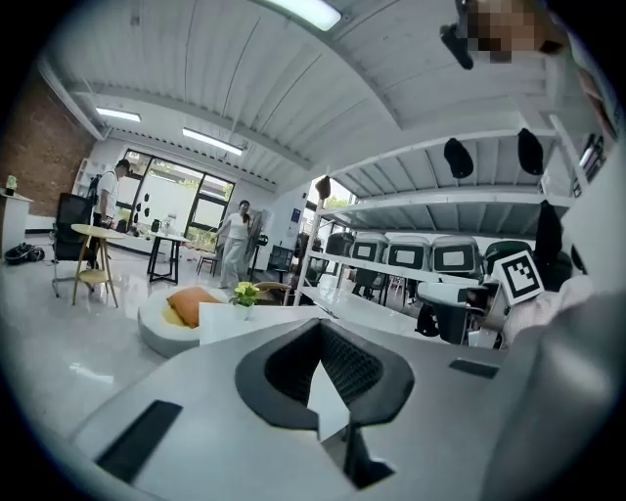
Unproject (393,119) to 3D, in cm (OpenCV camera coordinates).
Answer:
(88.4, -148.9, 125.4)

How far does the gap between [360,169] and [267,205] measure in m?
3.65

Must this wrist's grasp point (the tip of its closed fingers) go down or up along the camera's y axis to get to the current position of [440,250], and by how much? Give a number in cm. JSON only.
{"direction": "up", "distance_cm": 4.3}

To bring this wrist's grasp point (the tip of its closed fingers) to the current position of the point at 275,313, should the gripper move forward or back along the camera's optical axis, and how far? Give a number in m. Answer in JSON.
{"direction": "forward", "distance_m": 0.593}

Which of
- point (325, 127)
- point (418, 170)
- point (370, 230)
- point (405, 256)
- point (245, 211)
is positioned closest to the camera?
point (405, 256)

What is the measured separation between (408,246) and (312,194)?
16.526 ft

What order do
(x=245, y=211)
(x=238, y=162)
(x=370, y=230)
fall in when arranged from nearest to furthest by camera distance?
(x=370, y=230)
(x=245, y=211)
(x=238, y=162)

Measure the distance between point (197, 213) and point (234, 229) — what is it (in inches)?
85.20

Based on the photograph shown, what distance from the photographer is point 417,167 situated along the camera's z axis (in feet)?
3.21

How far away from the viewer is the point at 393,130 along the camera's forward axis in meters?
1.50

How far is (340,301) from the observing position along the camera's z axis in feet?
4.05

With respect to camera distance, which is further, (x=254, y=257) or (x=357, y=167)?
(x=254, y=257)

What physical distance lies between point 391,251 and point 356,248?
326 millimetres

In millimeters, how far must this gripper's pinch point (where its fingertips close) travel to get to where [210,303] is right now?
713

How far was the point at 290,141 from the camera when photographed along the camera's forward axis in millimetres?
2333

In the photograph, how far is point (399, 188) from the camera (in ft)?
4.45

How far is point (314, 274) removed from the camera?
206.1 cm

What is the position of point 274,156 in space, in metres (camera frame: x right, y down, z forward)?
(-0.929, -2.057, 2.873)

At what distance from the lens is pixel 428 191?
1.19m

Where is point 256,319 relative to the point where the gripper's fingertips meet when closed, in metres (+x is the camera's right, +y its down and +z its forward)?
(-0.272, 0.257, 0.481)

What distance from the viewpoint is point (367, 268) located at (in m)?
0.91

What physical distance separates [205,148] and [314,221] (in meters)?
3.69

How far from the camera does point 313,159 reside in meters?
2.79

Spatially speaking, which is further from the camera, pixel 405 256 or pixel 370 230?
pixel 370 230

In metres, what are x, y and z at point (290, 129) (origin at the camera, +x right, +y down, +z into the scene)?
(-0.442, -1.993, 2.041)

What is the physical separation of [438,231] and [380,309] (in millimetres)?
872

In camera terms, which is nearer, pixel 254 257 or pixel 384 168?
pixel 384 168
